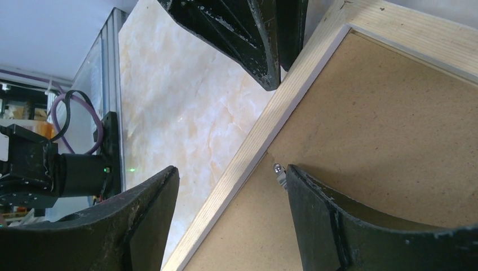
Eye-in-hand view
1. can u tell if the plain brown backing board at (379, 132) is left or right of gripper
Right
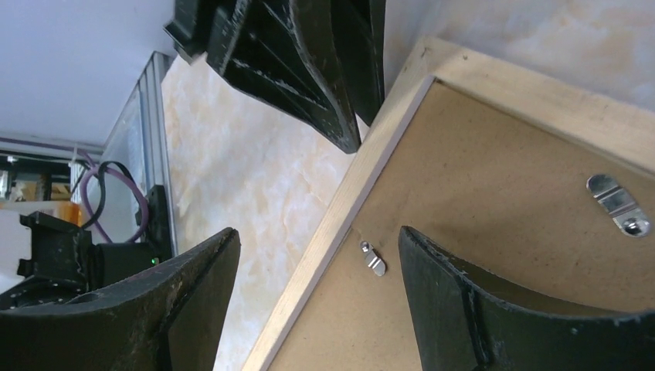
2. can u tell if the plain brown backing board at (480, 183) is left or right of gripper
Right
